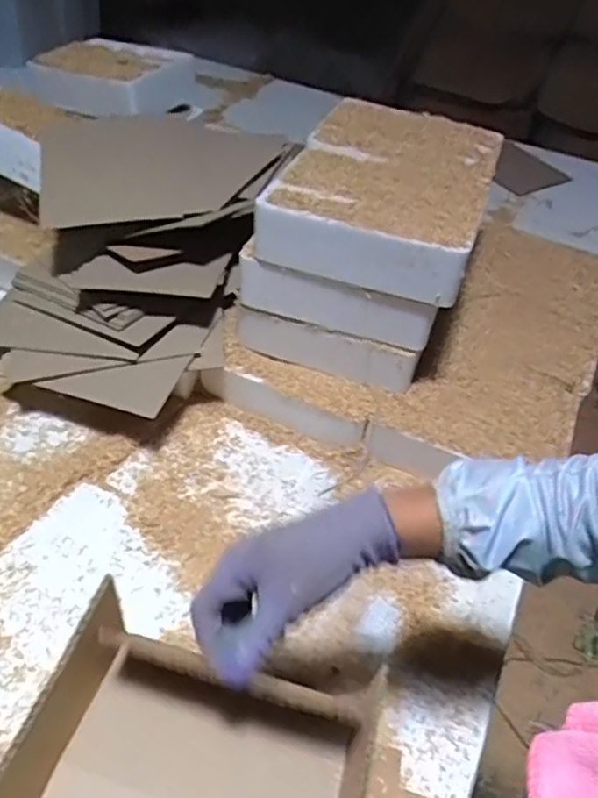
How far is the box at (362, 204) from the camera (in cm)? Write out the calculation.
Edge pixels: (258, 198), (470, 253)
True size ≈ 28.2 cm
Size in the image = sqrt((470 - 258)^2 + (253 - 198)^2) = 219 px
Focal length ≈ 640 px
Distance = focal length * true size / size in the image = 640 * 28.2 / 219 = 82.4 cm
